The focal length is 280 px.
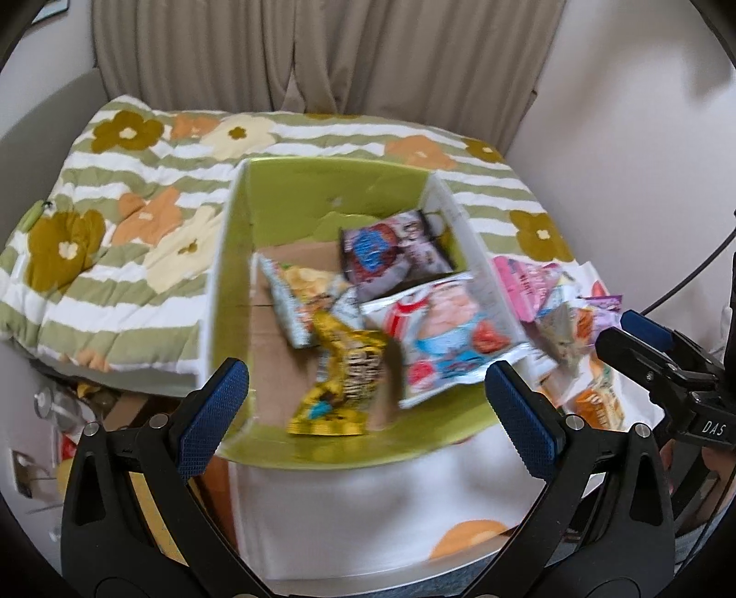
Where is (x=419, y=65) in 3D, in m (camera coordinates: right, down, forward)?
(0.237, -0.990, 0.989)

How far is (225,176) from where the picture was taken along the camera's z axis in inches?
29.00

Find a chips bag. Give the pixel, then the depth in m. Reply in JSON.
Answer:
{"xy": [299, 290], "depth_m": 0.251}

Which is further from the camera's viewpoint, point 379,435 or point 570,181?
point 570,181

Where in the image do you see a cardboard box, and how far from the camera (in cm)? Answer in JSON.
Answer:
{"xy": [230, 258], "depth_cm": 23.7}

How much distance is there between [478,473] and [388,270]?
0.26m

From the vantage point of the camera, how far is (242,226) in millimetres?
287

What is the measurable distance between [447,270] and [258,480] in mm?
304

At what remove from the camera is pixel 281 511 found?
0.644 ft

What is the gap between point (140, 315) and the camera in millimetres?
432

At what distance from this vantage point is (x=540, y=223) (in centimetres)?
88.4

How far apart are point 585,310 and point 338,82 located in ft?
4.02

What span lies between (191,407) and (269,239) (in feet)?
1.04

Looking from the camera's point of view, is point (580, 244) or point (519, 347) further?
point (580, 244)

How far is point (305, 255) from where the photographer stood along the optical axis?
0.37 metres

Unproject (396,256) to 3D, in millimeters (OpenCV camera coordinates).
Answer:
(33, -31, 320)

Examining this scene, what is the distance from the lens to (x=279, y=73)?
883 millimetres

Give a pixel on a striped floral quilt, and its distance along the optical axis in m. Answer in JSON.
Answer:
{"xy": [138, 221], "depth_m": 0.556}

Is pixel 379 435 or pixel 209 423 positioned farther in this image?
pixel 379 435

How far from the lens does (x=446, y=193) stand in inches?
13.13
